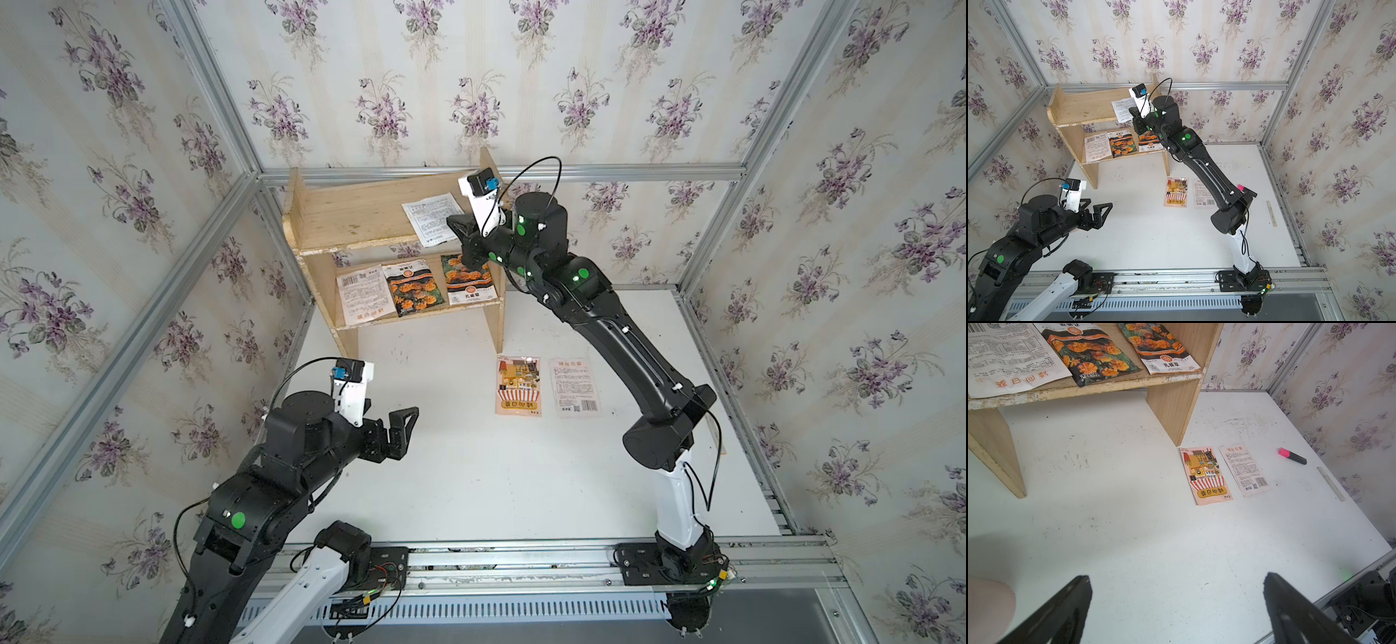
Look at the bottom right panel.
Operator: sideways offset the pen cup near (978, 606) vs gripper
Give it in m.
Robot: left: 0.229
Operator: Along the tool's pointing axis, how far past the tip is the pen cup near (978, 606) (m)? Number only.
Robot: 0.062
